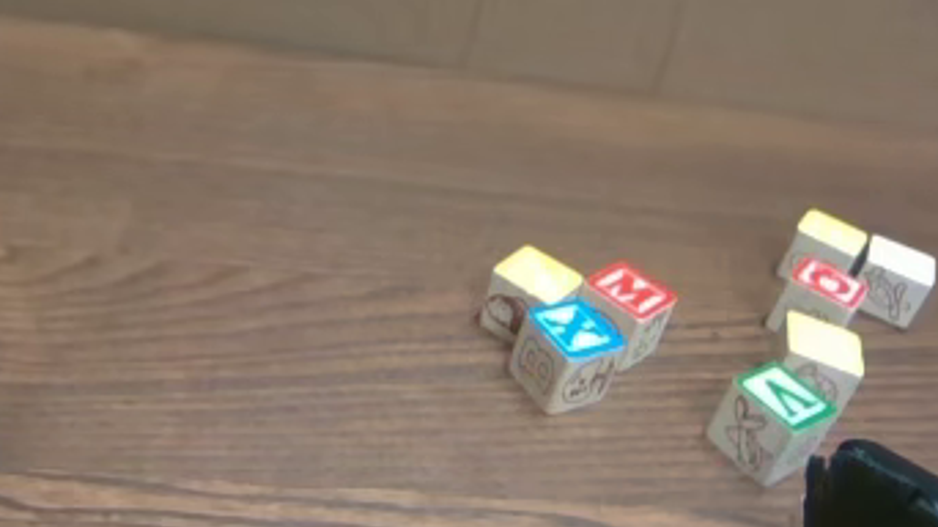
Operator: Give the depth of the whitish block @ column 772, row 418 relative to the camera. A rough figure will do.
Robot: 33 centimeters
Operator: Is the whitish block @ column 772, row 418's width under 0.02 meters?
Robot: no
